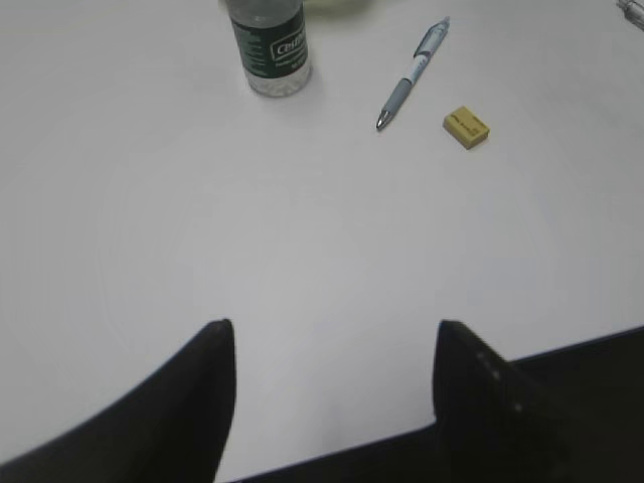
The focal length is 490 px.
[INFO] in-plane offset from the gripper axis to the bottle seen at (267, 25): Left: 5 centimeters / up: 8 centimeters.
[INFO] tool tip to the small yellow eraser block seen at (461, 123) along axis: 31 centimeters.
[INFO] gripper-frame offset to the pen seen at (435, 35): Right: 10 centimeters / up: 7 centimeters / forward: 39 centimeters.
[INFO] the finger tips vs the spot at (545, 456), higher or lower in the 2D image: Higher.
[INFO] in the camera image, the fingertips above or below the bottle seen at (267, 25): Below.
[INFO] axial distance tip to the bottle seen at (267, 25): 30 centimeters.
